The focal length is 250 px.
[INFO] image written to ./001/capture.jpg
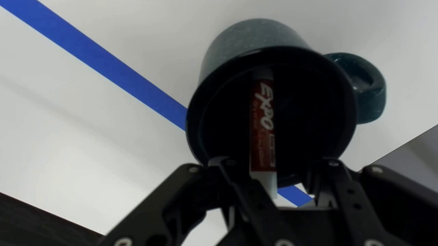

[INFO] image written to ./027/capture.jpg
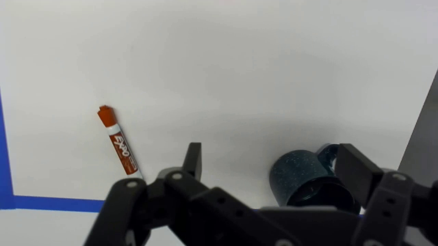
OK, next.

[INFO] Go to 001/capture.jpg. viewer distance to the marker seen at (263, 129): 16.6 cm
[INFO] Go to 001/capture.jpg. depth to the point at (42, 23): 20.2 cm
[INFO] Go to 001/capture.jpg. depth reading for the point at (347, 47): 20.9 cm
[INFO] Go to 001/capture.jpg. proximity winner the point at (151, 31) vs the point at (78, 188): the point at (151, 31)
